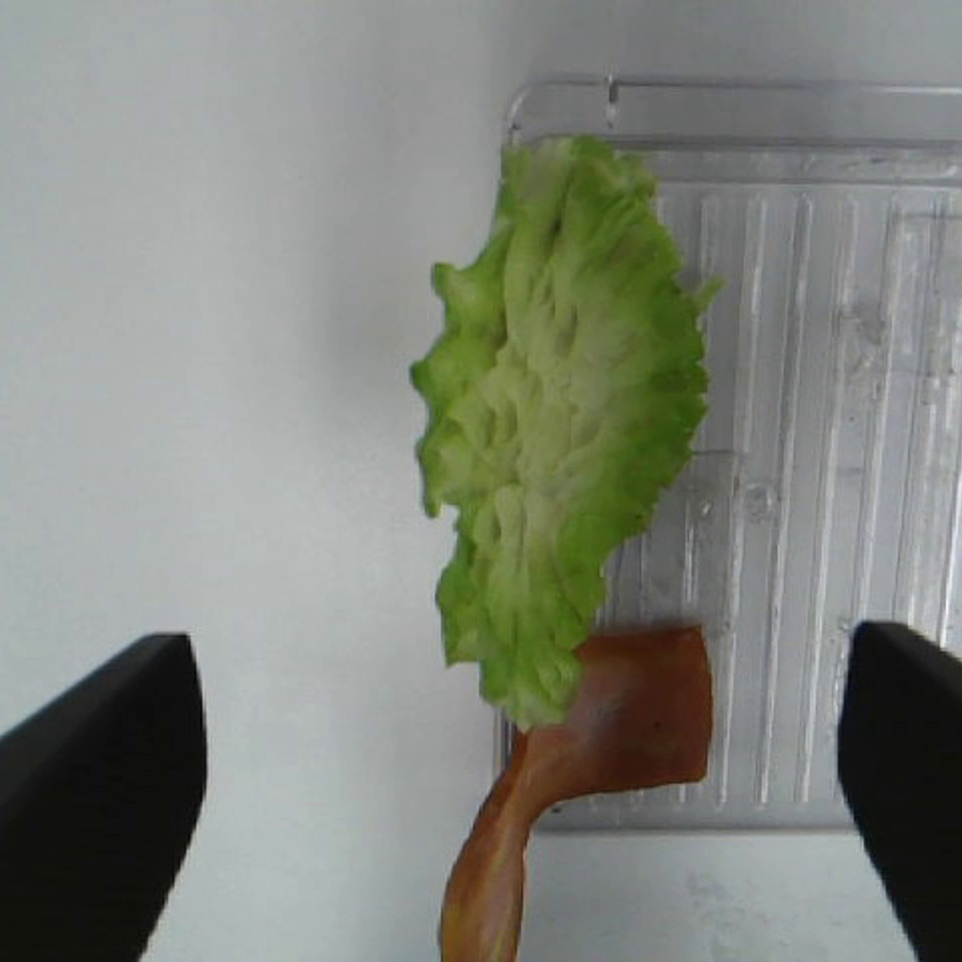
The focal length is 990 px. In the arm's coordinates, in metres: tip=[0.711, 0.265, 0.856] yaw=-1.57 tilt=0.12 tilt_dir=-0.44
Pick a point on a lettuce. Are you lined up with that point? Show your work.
Lettuce: at (564, 419)
Where the gripper would land: (500, 550)
Gap right in the picture ~ 0.016 m
Gap up in the picture ~ 0.012 m
Picture right, in the arm's axes = (cos(yaw), sin(yaw)) = (cos(-1.57), sin(-1.57)) = (0.001, -1.000)
Picture up, in the arm's axes = (-sin(yaw), cos(yaw)) = (1.000, 0.001)
Move = gap right * picture right + gap up * picture up = 0.016 * (0.001, -1.000) + 0.012 * (1.000, 0.001) = (0.012, -0.016) m
Target = tip + move = (0.711, 0.265) + (0.012, -0.016) = (0.723, 0.249) m
Length of the move = sqrt(0.012**2 + (-0.016)**2) = 0.02000 m
Lined up (within 0.02 m)? 0.02000 >= 0.02, so no
